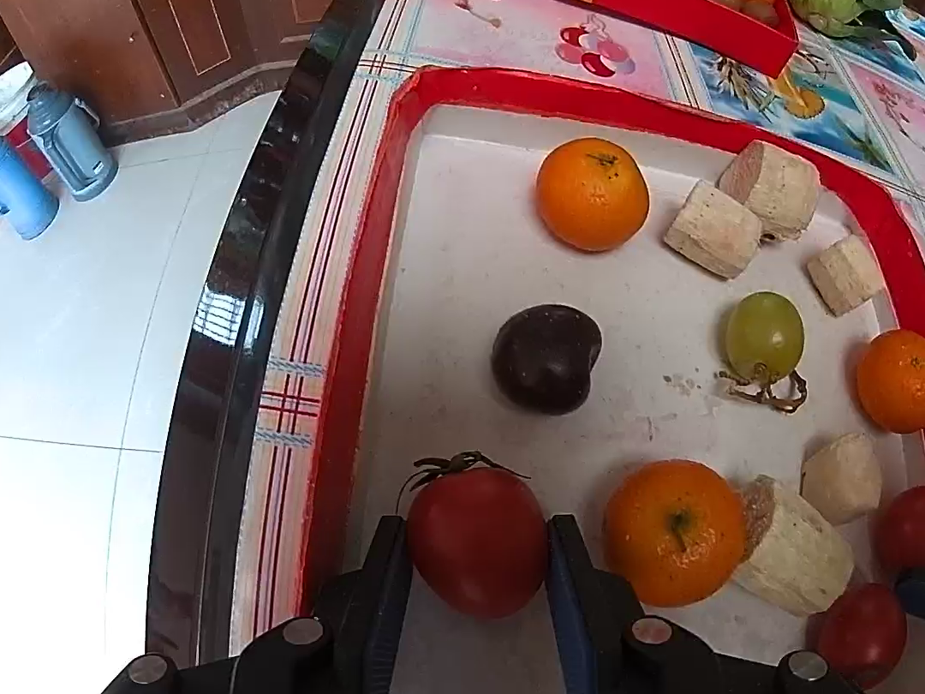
Q1. Which is nearer to us in this shot, the red-rimmed tray @ (365,311) or the red tomato @ (478,541)?
[A] the red tomato
[B] the red-rimmed tray
A1. [A]

Q2. What is the distance between the green grape @ (763,334) and the dark plum @ (546,357), measured point to point?
[A] 7 centimetres
[B] 1 centimetre
[C] 4 centimetres
[D] 2 centimetres
A2. [A]

Q3. Kindly provide the distance between the red tomato @ (478,541) and the red-rimmed tray @ (365,311).
[A] 6 centimetres
[B] 3 centimetres
A3. [A]

